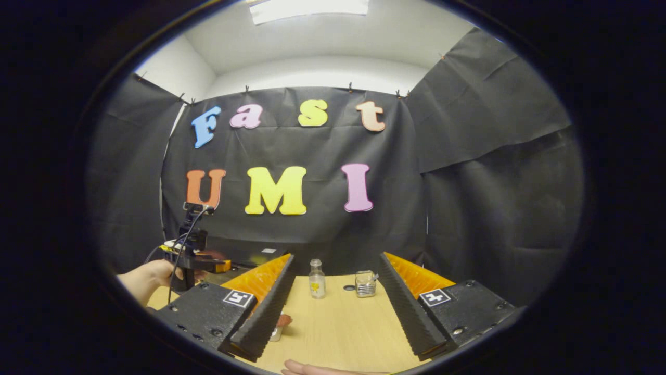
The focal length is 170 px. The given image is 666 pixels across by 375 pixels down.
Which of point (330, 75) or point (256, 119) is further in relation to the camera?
point (330, 75)

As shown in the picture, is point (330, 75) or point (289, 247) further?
point (330, 75)

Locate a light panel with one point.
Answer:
(310, 7)

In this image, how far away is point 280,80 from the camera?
4.099 feet

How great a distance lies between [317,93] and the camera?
1.002m

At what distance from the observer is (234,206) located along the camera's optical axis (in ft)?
2.756

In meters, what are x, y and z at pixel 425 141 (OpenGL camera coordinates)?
(0.561, 0.346, -0.874)

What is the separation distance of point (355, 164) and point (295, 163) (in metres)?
0.337

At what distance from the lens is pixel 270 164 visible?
90.0 centimetres

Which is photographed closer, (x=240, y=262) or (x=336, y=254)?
(x=240, y=262)

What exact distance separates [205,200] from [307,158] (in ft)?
2.293

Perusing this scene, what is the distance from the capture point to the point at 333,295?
554 mm

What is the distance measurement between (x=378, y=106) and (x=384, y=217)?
2.832ft

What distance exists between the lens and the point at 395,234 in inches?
35.07

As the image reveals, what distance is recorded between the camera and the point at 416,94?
0.894 metres

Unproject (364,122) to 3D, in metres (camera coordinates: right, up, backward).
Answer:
(0.193, 0.499, -0.981)

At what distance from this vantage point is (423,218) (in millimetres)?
895

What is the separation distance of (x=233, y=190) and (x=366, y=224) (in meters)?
0.798
